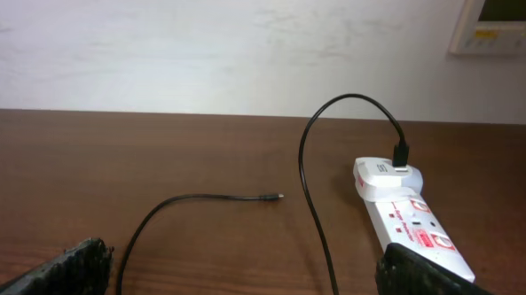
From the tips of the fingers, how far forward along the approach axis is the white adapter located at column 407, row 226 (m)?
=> 0.170 m
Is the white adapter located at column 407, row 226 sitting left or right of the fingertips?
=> Right
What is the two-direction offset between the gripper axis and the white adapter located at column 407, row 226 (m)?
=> Right 0.169 m, down 0.128 m
